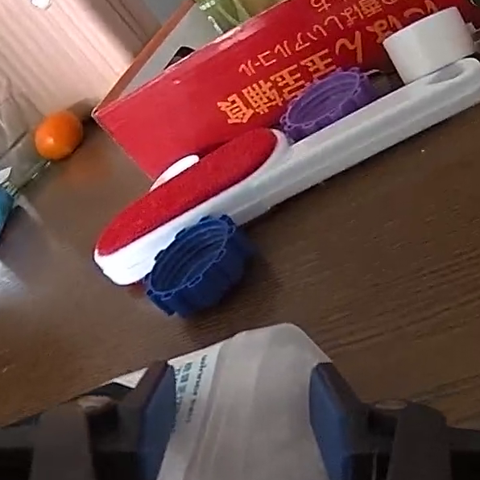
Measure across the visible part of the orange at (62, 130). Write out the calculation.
Actual span ≈ 7.1 cm
Edges: (39, 156), (77, 114)
Span in the image = √((77 − 39)² + (156 − 114)²) = 57 px
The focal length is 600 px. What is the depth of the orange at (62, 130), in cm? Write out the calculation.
Distance from the camera = focal length × actual span ÷ span in the image = 600 × 7.1 ÷ 57 = 74.7 cm
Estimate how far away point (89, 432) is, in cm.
8.7
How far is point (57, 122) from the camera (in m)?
0.715
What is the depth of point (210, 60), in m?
0.358
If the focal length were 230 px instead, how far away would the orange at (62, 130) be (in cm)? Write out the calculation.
Distance from the camera = focal length × actual span ÷ span in the image = 230 × 7.1 ÷ 57 = 28.6 cm
